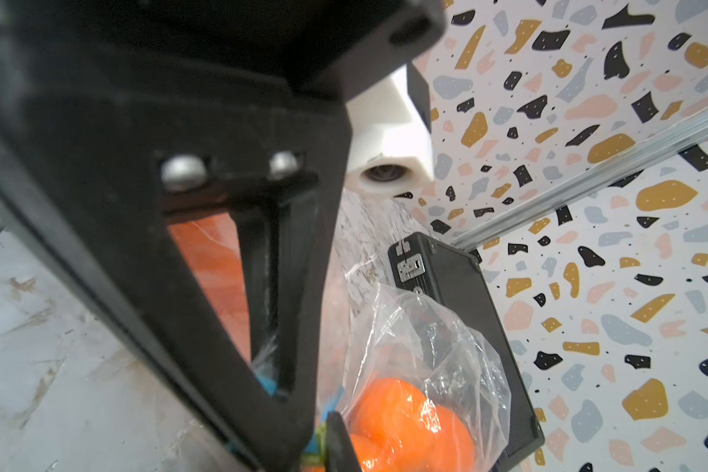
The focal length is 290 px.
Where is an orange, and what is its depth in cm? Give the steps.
Position in the image: (394, 414)
Edges: (379, 445), (423, 394)
Apparent span = √((423 − 379)² + (445 − 394)²) = 67 px
True span ≈ 5.5 cm
Depth = focal length × true span ÷ apparent span = 290 × 5.5 ÷ 67 = 23.8 cm
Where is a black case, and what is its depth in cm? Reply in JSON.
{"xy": [440, 272], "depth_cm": 43.4}
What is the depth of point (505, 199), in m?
0.662
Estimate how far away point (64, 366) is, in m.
0.179
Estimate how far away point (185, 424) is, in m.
0.208
